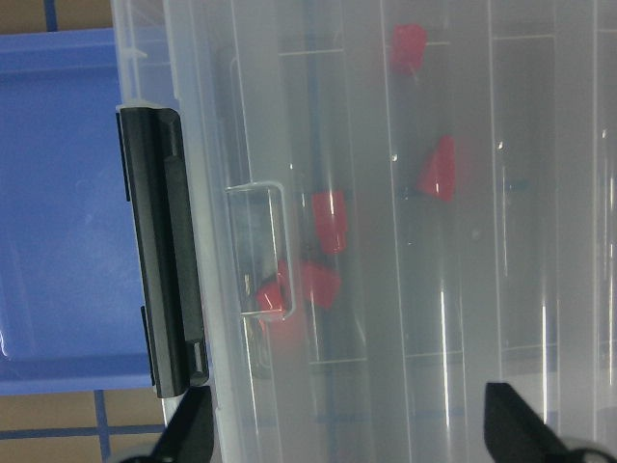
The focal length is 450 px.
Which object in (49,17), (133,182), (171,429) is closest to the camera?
(171,429)

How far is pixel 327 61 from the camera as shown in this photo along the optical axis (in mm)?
411

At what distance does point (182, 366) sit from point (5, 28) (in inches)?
14.14

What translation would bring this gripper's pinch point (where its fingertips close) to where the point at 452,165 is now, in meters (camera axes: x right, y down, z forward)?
(0.120, -0.121, 0.259)

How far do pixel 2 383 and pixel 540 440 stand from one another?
486 millimetres

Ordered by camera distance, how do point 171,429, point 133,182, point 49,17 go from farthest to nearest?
point 49,17 → point 133,182 → point 171,429

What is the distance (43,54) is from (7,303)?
0.790ft

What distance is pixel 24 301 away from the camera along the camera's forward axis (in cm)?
44.1

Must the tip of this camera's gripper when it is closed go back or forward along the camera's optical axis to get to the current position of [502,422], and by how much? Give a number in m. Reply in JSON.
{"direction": "back", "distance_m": 0.029}

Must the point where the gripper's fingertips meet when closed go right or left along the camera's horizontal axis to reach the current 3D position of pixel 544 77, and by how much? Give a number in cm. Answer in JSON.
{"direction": "right", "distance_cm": 20.4}

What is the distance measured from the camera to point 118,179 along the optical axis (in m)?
0.426

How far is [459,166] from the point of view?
422 mm

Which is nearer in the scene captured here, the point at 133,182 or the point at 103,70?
the point at 133,182

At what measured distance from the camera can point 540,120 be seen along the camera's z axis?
420mm

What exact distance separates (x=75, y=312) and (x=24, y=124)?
0.185m

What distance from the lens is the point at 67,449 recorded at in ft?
1.532

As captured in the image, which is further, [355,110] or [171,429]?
[355,110]

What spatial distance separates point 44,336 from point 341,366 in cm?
29.9

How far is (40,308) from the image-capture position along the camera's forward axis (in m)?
0.442

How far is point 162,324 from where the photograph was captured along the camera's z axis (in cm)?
26.9

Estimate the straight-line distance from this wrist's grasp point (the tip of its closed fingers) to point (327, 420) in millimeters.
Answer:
331

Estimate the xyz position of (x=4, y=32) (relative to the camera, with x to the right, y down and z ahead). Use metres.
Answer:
(-0.280, -0.184, 0.406)

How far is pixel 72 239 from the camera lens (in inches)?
17.07

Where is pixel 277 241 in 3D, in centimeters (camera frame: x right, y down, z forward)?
(-3.3, 0.8, 43.4)

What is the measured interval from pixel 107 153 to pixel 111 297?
0.460 feet

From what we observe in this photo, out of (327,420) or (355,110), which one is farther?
(327,420)

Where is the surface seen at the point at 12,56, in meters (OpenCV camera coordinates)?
(-0.266, -0.157, 0.395)
